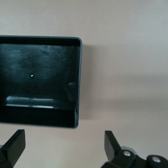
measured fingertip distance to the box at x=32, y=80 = 31.3 cm
